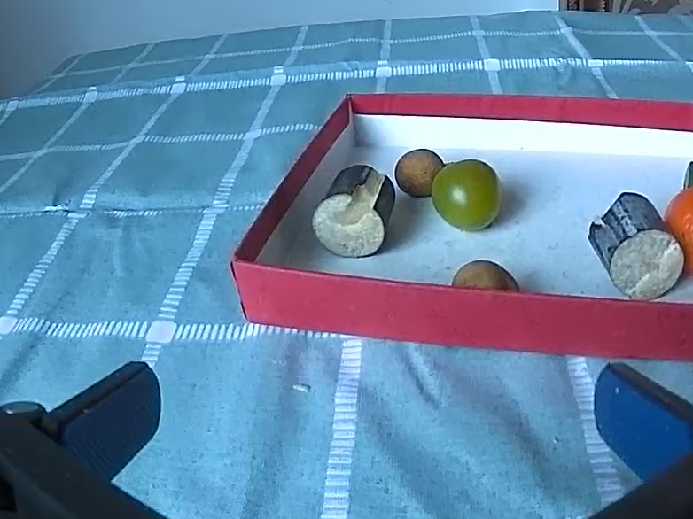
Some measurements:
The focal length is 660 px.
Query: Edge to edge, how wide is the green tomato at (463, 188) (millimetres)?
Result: That'd be about 34 millimetres.
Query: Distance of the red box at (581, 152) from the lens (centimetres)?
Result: That's 39.4 centimetres.
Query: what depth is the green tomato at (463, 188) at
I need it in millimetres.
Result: Its depth is about 319 millimetres.
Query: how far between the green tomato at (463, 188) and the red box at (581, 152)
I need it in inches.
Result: Somewhere around 4.5 inches.
